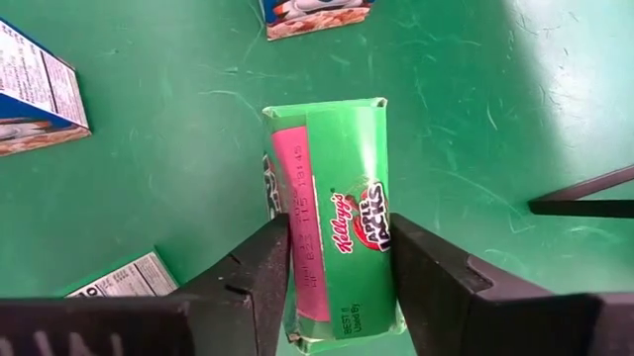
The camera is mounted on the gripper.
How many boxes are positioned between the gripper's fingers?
One box
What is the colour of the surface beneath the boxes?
The surface is green.
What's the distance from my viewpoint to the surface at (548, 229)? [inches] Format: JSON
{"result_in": 9.5}
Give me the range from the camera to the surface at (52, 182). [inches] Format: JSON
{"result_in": 7.6}
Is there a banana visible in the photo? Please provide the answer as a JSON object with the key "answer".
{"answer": "no"}
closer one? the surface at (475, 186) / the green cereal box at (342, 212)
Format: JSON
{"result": "green cereal box at (342, 212)"}
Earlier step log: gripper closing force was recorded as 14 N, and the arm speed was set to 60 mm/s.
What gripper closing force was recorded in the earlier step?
14 N
